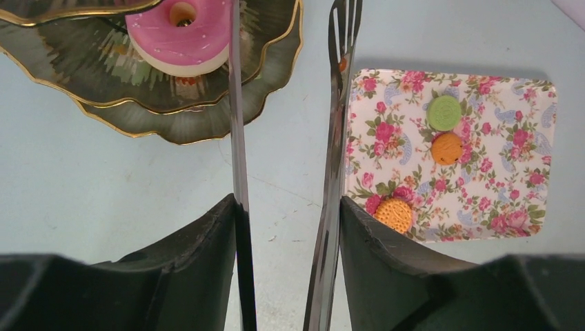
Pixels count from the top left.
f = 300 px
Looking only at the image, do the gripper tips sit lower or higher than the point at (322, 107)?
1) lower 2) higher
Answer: 1
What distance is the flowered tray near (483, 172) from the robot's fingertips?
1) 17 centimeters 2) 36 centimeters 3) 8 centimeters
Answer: 2
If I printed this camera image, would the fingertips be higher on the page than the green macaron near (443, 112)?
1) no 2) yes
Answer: 1
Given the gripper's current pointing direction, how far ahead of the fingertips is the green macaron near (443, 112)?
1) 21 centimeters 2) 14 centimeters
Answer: 1
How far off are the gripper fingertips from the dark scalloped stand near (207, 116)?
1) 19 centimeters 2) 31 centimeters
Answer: 1
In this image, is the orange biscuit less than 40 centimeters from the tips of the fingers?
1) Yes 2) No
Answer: 1
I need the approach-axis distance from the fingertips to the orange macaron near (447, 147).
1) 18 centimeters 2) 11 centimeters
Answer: 1
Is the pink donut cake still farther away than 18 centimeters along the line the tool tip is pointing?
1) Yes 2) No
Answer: 2
